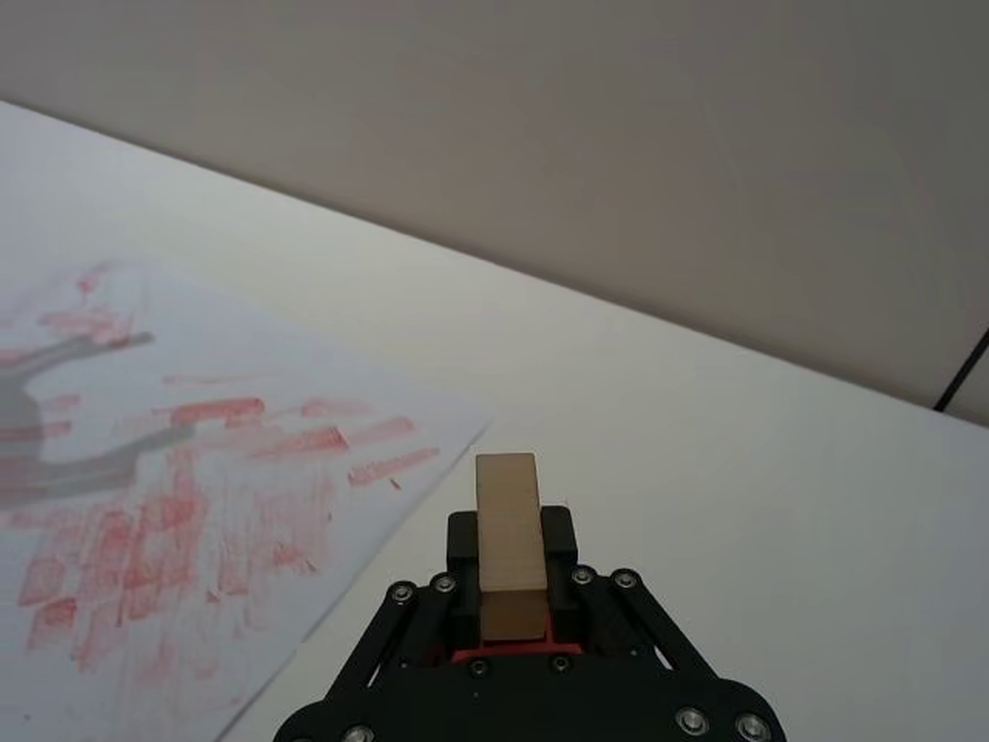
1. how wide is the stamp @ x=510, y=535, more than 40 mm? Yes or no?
no
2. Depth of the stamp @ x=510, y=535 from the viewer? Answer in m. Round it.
The camera is 0.16 m from the stamp @ x=510, y=535.
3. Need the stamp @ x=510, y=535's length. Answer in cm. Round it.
It's about 5 cm long.
